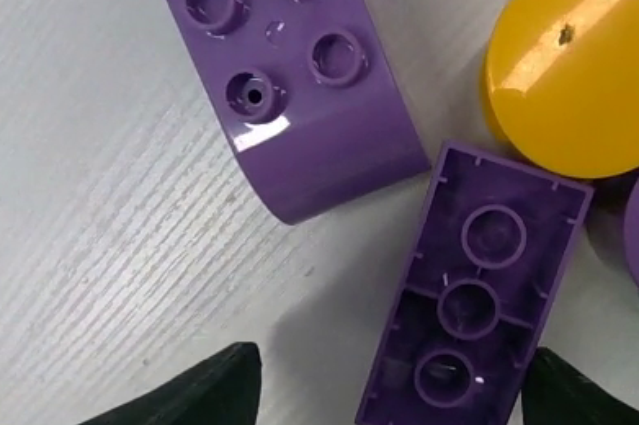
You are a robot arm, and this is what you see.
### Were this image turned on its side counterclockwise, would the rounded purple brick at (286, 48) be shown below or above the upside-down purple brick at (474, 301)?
below

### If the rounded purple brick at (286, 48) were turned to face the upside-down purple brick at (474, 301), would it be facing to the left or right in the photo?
right

